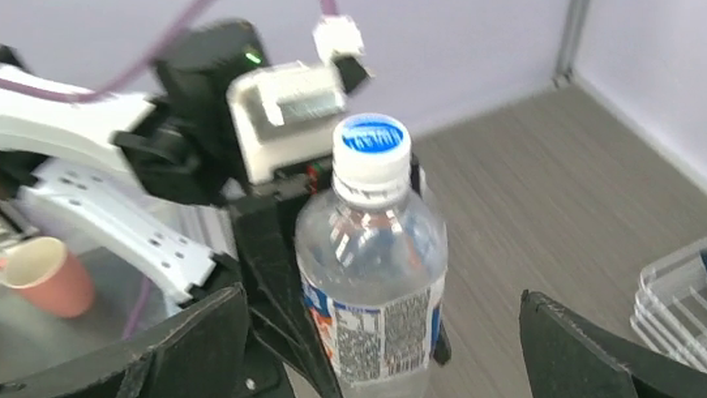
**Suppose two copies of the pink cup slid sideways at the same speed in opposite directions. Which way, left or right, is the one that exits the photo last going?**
right

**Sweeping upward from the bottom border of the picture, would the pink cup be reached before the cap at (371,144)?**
yes

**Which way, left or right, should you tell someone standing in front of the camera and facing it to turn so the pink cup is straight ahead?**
right

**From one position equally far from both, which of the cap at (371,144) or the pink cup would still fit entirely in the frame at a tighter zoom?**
the cap

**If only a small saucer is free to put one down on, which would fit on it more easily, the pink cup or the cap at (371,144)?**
the cap

